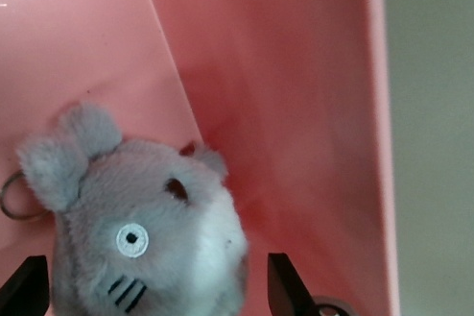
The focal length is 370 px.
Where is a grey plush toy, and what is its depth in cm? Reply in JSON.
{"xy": [149, 270], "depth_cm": 10.8}
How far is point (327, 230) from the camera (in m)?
0.13
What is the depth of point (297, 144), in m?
0.12
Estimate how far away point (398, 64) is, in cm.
25.1
